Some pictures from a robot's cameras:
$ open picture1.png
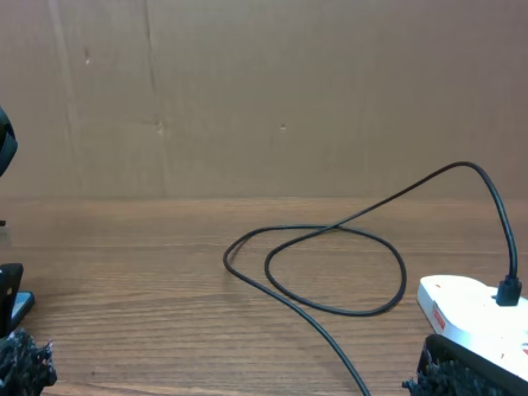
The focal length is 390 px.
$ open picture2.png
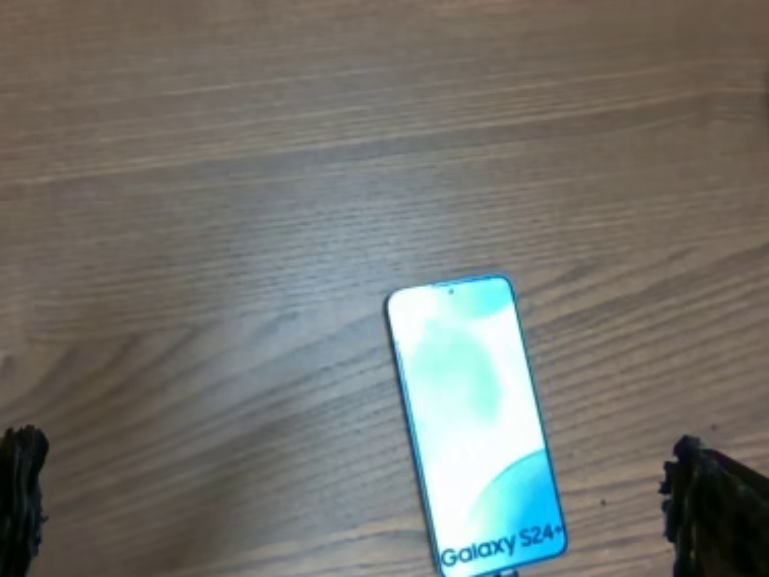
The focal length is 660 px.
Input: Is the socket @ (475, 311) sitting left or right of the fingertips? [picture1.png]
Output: right
